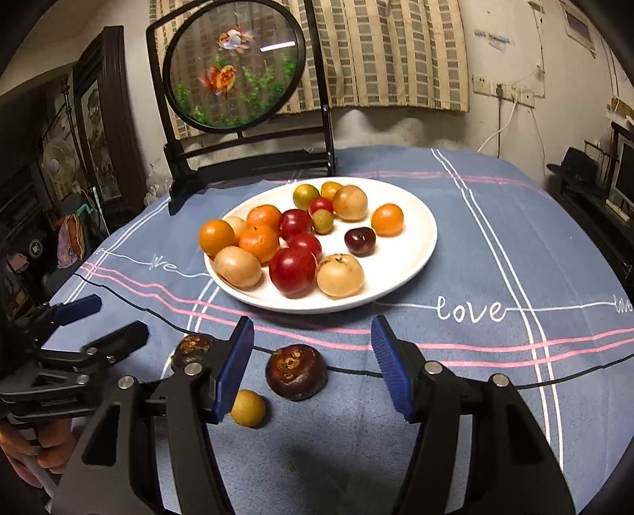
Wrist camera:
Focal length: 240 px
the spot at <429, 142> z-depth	34.7 in.
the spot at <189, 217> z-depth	15.4 in.
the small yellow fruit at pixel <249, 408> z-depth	5.0 in.
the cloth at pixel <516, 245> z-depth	8.4 in.
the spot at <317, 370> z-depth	5.6 in.
